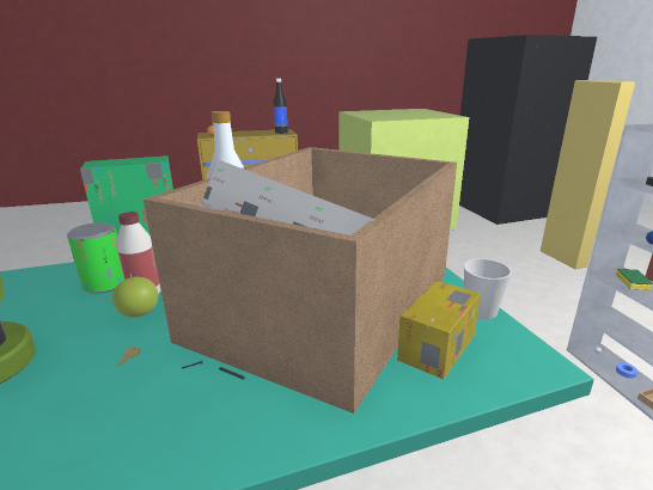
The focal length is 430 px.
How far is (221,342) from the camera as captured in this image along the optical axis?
57.8cm

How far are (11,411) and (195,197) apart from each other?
337 mm

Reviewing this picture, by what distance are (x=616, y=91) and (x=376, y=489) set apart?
6.384 ft

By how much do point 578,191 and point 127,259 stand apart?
218.1 centimetres

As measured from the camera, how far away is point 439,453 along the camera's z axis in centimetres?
119.8

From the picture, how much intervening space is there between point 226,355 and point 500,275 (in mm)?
444

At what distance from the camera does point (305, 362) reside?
511 mm

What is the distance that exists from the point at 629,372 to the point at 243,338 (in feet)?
4.925

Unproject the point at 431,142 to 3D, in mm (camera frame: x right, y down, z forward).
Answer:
(615, -600, 2492)

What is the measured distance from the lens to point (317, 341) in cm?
48.9

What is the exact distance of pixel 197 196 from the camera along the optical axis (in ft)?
2.018

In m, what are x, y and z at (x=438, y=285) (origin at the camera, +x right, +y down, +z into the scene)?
(0.167, 0.060, 0.633)

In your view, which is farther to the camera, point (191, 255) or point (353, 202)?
point (353, 202)

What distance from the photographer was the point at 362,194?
833mm

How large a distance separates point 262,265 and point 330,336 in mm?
111

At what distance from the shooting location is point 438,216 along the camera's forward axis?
0.686 metres

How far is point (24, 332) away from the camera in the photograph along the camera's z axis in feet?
1.998

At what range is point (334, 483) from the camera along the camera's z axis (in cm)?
112.4

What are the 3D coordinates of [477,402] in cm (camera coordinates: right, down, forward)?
(18.5, 19.2, 51.3)
